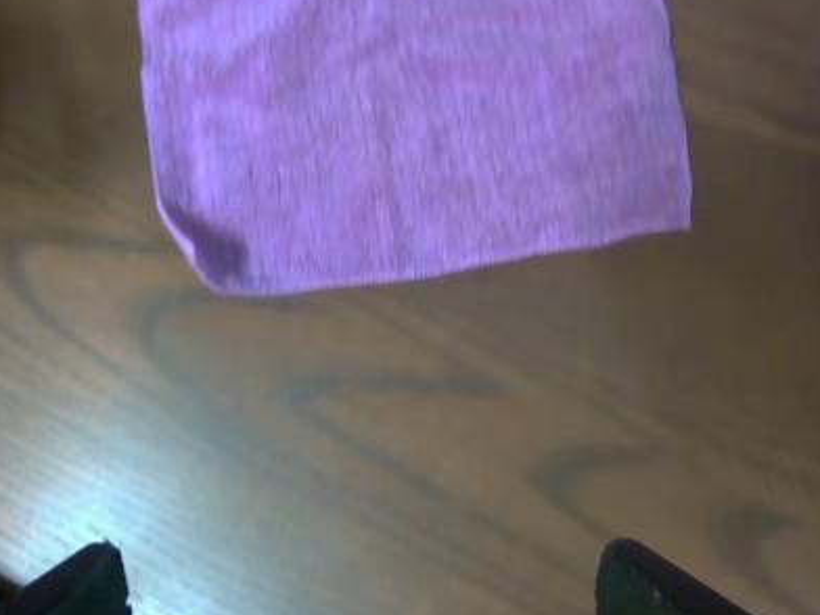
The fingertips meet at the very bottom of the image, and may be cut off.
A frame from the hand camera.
[request] Should the gripper go up or down in the onboard camera view so it's aimed squarely at the purple cloth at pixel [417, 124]?
[reply] up
[request] Relative to my fingertips, how far to the side is the purple cloth? (in cm)
[reply] 3.3 right
[request] How far ahead, along the approach direction, is the purple cloth from the gripper fingers? (in cm) Number only.
[reply] 32.3
